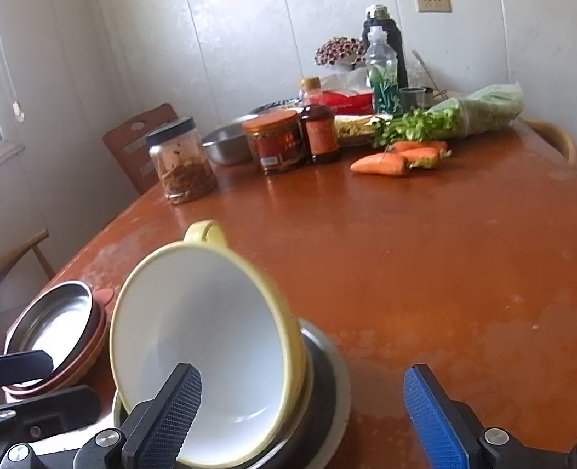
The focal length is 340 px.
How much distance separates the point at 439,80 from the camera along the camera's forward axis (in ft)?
3.575

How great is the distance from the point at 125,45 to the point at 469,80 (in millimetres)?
1482

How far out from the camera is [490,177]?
1.402 ft

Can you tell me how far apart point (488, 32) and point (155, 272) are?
1.338 metres

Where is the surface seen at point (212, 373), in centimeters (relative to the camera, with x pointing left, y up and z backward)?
(4.5, -7.9, -18.1)

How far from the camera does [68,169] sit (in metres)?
1.163

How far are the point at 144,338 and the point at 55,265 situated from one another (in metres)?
1.221

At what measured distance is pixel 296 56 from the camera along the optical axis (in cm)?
119.0

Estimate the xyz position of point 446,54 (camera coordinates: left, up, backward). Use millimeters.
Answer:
(-563, 686, -1025)

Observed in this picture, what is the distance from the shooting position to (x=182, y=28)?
120.7 cm

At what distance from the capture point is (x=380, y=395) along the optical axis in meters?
0.199

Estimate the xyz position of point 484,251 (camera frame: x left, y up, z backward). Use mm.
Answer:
(-195, -12, -298)

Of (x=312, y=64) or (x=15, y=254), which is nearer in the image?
(x=15, y=254)

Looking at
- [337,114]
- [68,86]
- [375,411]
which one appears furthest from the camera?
[68,86]

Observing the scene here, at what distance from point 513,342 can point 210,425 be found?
0.219 meters

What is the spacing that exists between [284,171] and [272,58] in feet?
2.835

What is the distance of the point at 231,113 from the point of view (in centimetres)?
139.0

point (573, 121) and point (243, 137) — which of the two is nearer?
point (243, 137)

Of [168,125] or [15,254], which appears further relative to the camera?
[15,254]

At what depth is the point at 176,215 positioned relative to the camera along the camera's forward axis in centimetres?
55.0

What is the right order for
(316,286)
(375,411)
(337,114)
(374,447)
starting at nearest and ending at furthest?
(374,447)
(375,411)
(316,286)
(337,114)

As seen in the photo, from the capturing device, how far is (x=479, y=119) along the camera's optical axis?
555mm

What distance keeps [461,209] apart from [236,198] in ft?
1.111
